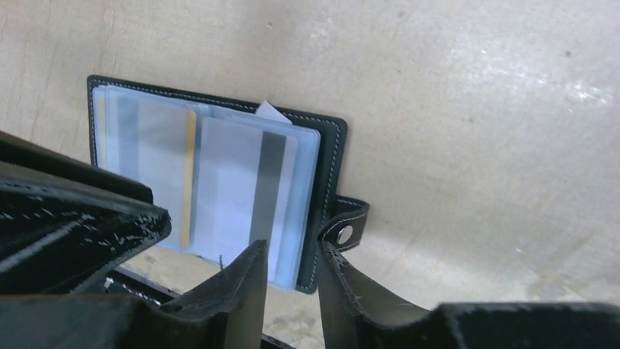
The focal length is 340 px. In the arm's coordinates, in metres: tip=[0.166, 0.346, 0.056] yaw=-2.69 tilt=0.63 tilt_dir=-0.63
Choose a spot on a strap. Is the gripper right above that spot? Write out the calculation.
Strap: pixel (336, 229)
Where the gripper would land: (314, 223)
Error right in the picture ≈ 0.018 m
Error up in the picture ≈ 0.009 m
Picture right, in the arm's axes = (cos(yaw), sin(yaw)) = (cos(-2.69), sin(-2.69)) = (-0.900, -0.436)
Picture up, in the arm's axes = (-sin(yaw), cos(yaw)) = (0.436, -0.900)
Move = error right · picture right + error up · picture up = 0.018 · (-0.900, -0.436) + 0.009 · (0.436, -0.900) = (-0.012, -0.016) m
Goal = tip + move = (0.166, 0.346) + (-0.012, -0.016) = (0.154, 0.330) m
Distance to move = √((-0.012)² + (-0.016)²) = 0.02000 m
Lined up (within 0.02 m)? 0.02000 ≥ 0.02, so no
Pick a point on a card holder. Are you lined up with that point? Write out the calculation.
Card holder: pixel (228, 109)
Where the gripper would land: (314, 223)
Error right in the picture ≈ -0.047 m
Error up in the picture ≈ 0.059 m
Picture right, in the arm's axes = (cos(yaw), sin(yaw)) = (cos(-2.69), sin(-2.69)) = (-0.900, -0.436)
Picture up, in the arm's axes = (-sin(yaw), cos(yaw)) = (0.436, -0.900)
Move = error right · picture right + error up · picture up = -0.047 · (-0.900, -0.436) + 0.059 · (0.436, -0.900) = (0.068, -0.033) m
Goal = tip + move = (0.166, 0.346) + (0.068, -0.033) = (0.234, 0.313) m
Distance to move = √(0.068² + (-0.033)²) = 0.076 m
Lined up (within 0.02 m)? 0.076 ≥ 0.02, so no
